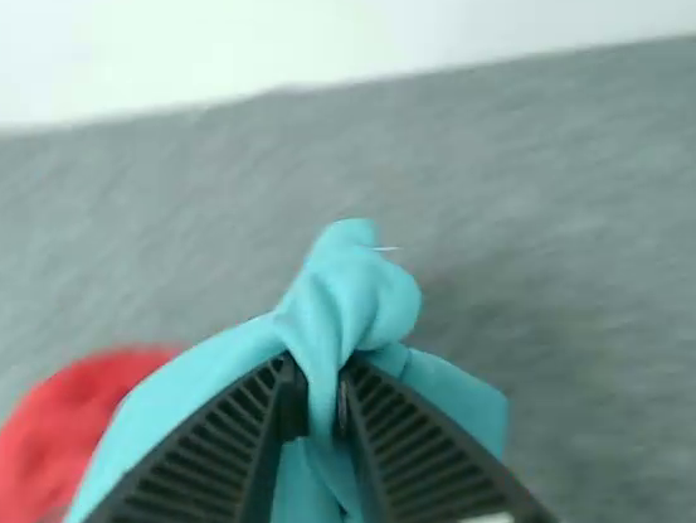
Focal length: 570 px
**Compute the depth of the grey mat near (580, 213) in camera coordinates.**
14.7 in

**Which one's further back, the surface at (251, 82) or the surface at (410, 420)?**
the surface at (251, 82)

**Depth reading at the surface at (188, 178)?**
17.4 in

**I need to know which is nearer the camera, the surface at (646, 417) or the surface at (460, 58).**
the surface at (646, 417)

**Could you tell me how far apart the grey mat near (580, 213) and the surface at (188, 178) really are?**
11.3 in

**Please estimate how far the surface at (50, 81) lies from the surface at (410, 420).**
18.6 in

